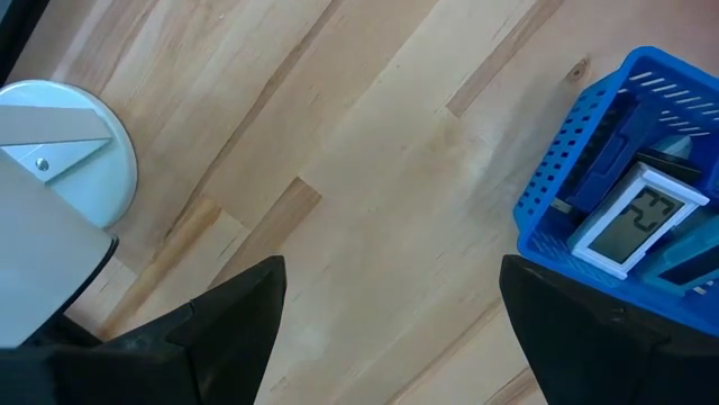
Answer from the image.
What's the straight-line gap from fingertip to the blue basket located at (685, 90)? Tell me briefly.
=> Approximately 18.1 cm.
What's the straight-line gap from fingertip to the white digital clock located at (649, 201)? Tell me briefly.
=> Approximately 17.3 cm.
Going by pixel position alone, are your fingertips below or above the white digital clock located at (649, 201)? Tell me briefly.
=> The fingertips appear below the white digital clock located at (649, 201) in the image.
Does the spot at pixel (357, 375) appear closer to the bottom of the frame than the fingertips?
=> Yes.
